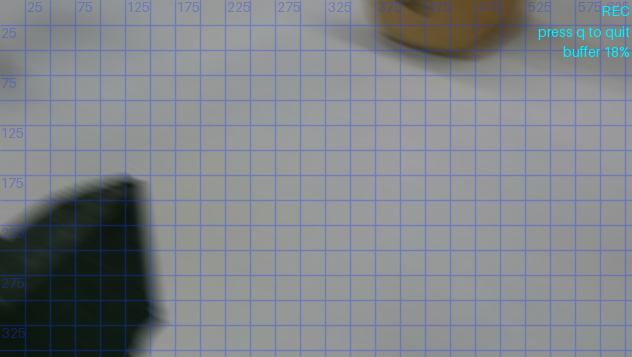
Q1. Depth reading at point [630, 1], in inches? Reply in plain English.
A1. From where the picture was taken, point [630, 1] is about 12.1 inches away.

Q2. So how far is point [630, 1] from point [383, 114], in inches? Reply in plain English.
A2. The distance separating point [630, 1] and point [383, 114] is roughly 6.3 inches.

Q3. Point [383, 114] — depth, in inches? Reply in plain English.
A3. The distance from the camera to point [383, 114] is 10.8 inches.

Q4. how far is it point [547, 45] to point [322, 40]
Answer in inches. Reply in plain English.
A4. Between point [547, 45] and point [322, 40], the distance is 5.0 inches.

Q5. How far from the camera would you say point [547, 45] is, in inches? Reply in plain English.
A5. The distance between the lens and point [547, 45] is 11.4 inches.

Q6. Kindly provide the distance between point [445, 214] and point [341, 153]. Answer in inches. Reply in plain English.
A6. The 3D distance between point [445, 214] and point [341, 153] comes to 2.4 inches.

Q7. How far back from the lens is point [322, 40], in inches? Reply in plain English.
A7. Point [322, 40] appears at a camera distance of 13.7 inches.

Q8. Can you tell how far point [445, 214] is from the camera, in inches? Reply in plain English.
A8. Relative to the camera, point [445, 214] sits at a depth of 8.5 inches.

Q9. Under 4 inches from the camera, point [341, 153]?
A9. Nope.

